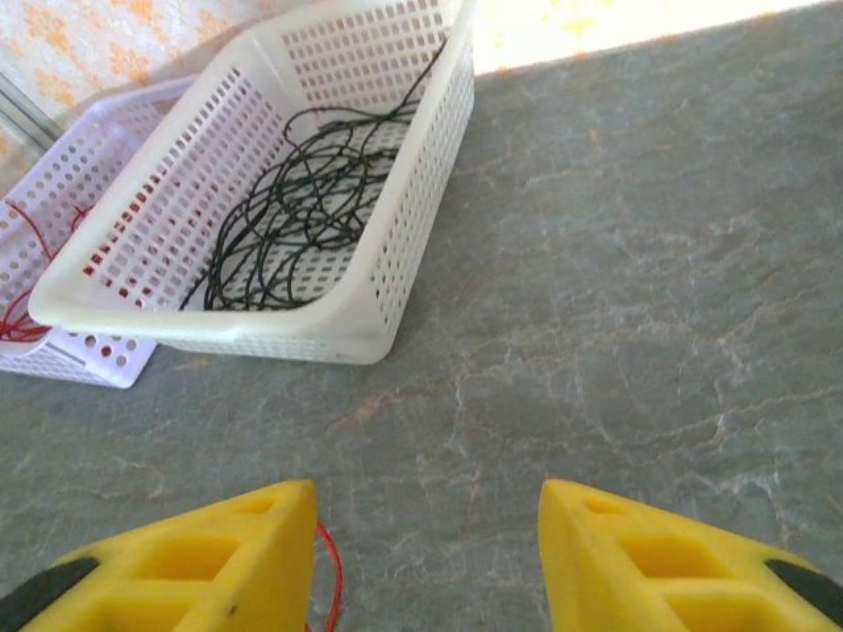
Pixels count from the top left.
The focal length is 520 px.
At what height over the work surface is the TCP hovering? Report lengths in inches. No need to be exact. 7
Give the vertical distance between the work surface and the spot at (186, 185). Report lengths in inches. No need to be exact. 3
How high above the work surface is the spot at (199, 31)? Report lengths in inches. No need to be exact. 4
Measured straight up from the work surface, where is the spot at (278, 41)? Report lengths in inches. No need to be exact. 4
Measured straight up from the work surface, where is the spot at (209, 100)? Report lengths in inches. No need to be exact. 4
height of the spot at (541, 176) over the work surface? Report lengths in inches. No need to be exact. 0
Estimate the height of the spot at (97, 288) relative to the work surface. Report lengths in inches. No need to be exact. 3
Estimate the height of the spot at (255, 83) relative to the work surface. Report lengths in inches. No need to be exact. 3
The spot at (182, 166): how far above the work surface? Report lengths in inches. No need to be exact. 3
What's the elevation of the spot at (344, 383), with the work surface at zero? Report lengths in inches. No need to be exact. 0
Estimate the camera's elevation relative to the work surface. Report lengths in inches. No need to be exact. 10
